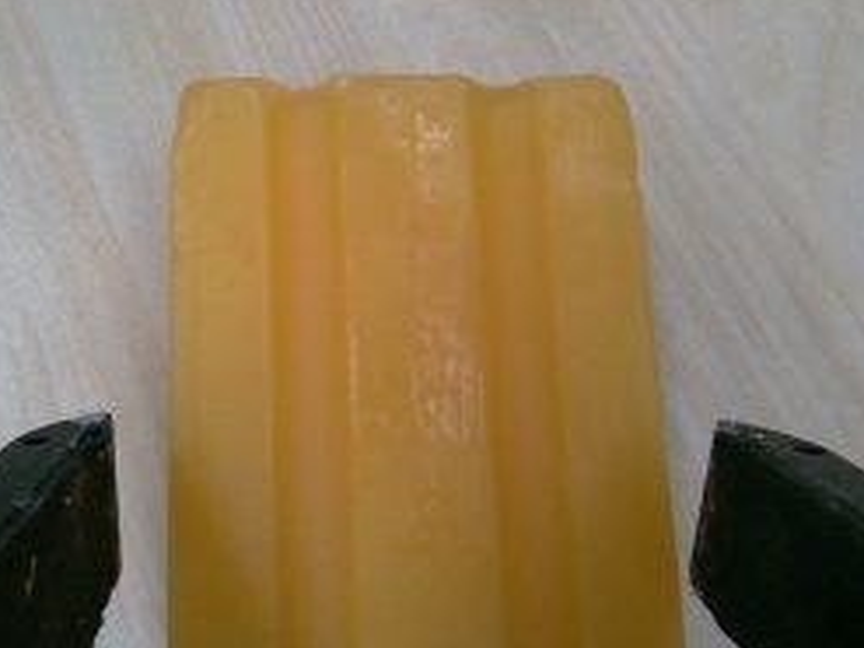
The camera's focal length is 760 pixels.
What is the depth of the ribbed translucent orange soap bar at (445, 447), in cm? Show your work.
True size: about 7.1 cm
Endpoints: (174, 452), (664, 443)
Apparent size = sqrt((664 - 174)^2 + (452 - 443)^2) = 490 px
Depth = focal length * true size / apparent size = 760 * 7.1 / 490 = 11.0 cm
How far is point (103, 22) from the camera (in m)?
0.149
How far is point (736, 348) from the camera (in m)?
0.142
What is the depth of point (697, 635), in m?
0.134
